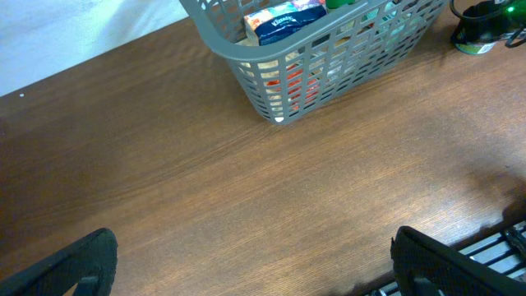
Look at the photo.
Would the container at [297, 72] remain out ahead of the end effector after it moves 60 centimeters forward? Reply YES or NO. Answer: NO
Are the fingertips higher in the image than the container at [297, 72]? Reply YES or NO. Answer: NO
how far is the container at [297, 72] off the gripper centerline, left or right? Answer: right: 1.9 inches
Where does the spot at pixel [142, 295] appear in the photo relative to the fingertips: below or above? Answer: below
